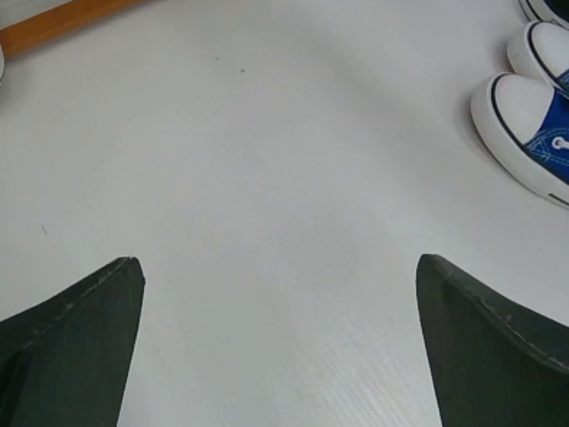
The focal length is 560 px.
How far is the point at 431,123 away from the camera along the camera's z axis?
1.582 feet

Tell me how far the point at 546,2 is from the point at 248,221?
0.389 meters

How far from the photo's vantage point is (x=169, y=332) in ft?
1.166

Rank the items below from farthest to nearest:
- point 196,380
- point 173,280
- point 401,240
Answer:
point 401,240 > point 173,280 > point 196,380

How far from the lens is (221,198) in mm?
406

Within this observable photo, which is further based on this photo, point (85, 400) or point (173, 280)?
point (173, 280)

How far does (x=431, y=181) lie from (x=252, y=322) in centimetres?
18.9

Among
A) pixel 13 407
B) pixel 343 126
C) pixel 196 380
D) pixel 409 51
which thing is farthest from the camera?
pixel 409 51

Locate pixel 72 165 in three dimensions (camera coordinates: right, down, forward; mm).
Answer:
(-149, -34, 392)

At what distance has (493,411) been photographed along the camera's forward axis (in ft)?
0.317

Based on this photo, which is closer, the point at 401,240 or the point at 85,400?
the point at 85,400

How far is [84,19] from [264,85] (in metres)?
0.150

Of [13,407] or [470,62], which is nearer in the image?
[13,407]

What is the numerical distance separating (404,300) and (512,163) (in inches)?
6.17

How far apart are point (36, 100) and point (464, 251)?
0.340m

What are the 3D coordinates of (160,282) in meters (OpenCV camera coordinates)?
(-0.081, 0.045, 0.369)

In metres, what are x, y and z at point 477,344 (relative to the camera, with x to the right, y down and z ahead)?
(0.035, 0.024, 0.104)

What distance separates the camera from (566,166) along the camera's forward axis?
450 mm

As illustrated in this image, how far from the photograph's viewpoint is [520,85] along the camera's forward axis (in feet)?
1.530

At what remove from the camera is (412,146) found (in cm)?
46.6

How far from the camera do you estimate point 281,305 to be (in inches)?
14.97

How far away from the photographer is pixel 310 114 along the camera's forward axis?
18.03 inches

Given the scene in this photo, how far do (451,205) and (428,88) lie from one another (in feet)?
0.385
